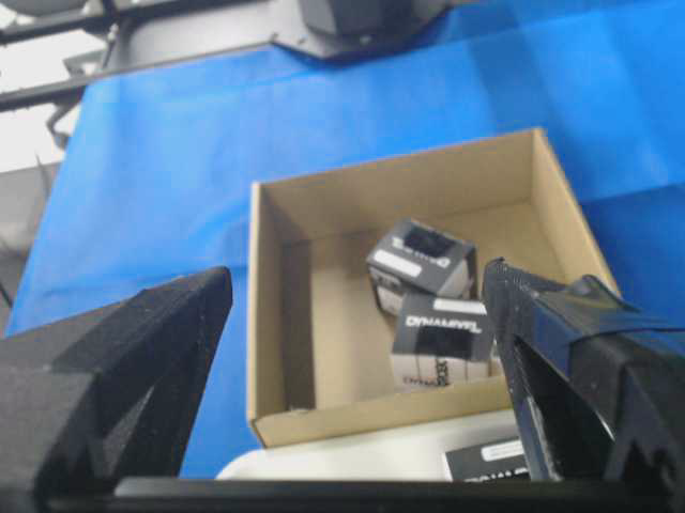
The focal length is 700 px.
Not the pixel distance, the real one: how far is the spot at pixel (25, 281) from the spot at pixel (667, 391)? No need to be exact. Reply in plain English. Approximately 60 cm.
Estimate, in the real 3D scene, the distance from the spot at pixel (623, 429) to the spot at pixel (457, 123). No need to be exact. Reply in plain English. Close to 56 cm.
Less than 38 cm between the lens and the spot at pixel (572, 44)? no
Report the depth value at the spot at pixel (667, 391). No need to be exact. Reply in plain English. Depth: 9 cm.
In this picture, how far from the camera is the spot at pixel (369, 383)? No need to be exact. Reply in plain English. Close to 46 cm.
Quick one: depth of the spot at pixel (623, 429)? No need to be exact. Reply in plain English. The depth is 9 cm.
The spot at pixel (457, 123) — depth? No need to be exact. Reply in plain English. It's 63 cm away.
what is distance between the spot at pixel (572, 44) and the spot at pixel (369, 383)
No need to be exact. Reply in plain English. Estimated: 42 cm.
